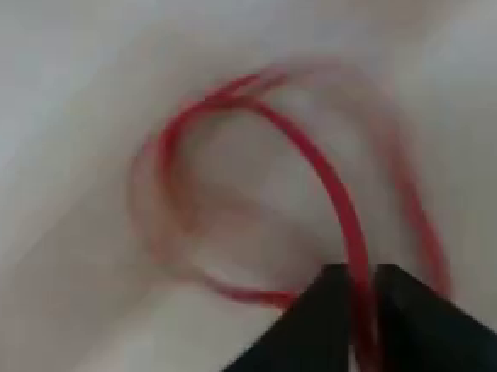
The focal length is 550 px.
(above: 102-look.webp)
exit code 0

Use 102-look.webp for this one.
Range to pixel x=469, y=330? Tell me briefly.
Maybe 72 mm.
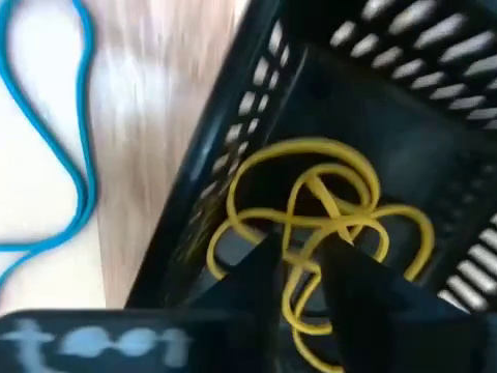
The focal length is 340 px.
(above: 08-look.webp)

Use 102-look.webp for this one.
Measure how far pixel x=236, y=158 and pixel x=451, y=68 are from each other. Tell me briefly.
About 45 mm apart.
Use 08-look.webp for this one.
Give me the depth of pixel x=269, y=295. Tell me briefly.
66 mm from the camera.
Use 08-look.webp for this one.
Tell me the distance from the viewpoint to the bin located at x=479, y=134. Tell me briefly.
103 mm from the camera.
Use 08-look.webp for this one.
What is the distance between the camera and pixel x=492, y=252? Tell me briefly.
106 mm or so.
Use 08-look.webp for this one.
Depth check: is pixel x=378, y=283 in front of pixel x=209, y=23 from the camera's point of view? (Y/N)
Y
